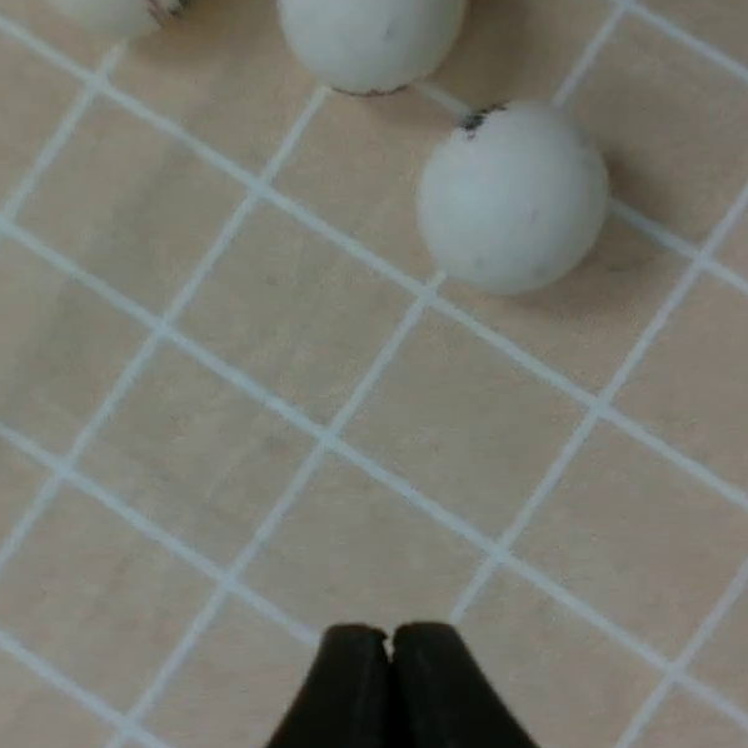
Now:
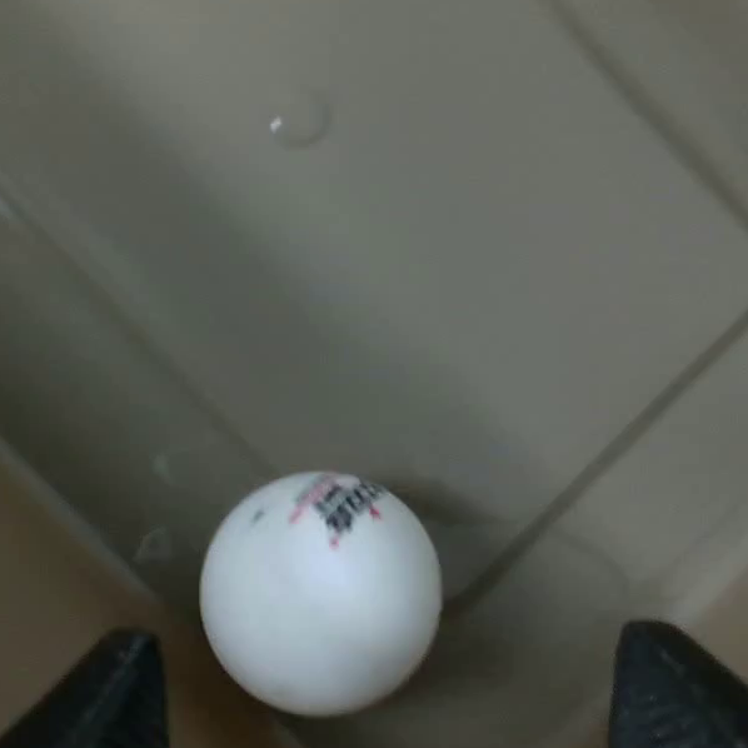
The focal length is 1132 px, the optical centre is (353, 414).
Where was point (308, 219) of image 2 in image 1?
out of view
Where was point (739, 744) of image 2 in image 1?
on the gripper
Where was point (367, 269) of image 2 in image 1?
out of view
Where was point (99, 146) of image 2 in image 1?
out of view
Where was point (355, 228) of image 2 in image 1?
out of view
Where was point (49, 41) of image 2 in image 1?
out of view
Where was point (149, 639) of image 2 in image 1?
on the gripper
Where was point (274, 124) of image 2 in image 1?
out of view
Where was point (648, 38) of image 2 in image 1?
out of view
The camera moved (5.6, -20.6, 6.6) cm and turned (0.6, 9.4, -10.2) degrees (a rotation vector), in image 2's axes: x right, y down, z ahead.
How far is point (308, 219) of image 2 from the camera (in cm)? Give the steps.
Match in image 1: out of view, so can't triangulate
Depth by eye ≈ 20.5 cm
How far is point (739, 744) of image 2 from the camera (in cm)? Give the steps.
Match in image 1: it moves with the camera, so can't triangulate
Depth by eye ≈ 8.8 cm
